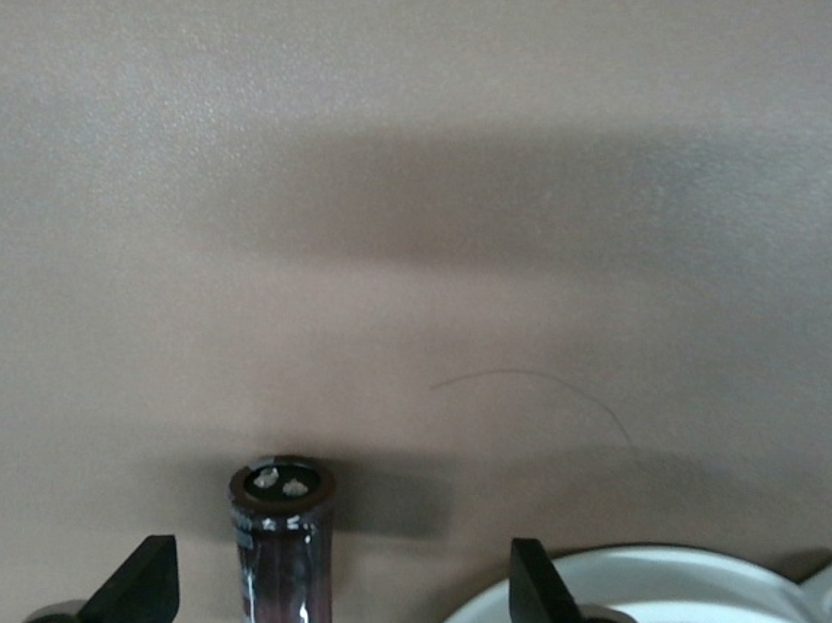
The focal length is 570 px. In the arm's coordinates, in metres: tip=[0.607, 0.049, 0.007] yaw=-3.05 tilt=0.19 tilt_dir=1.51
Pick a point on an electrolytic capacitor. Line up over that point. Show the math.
Electrolytic capacitor: pixel (281, 571)
Spot straight below the gripper: (347, 539)
Error right in the image ≈ -0.015 m
Error up in the image ≈ 0.010 m, ignoring height (the point only appears below the landing spot because of the viewpoint)
Image right, in the arm's axes = (cos(yaw), sin(yaw)) = (cos(-3.05), sin(-3.05)) = (-0.996, -0.091)
Image up, in the arm's axes = (-sin(yaw), cos(yaw)) = (0.091, -0.996)
Move = error right · image right + error up · image up = -0.015 · (-0.996, -0.091) + 0.010 · (0.091, -0.996) = (0.016, -0.009) m
Goal = tip + move = (0.607, 0.049) + (0.016, -0.009) = (0.623, 0.040) m
Length of the move = √(0.016² + (-0.009)²) = 0.018 m
Already lined up (within 0.02 m)? 0.018 < 0.02, so yes
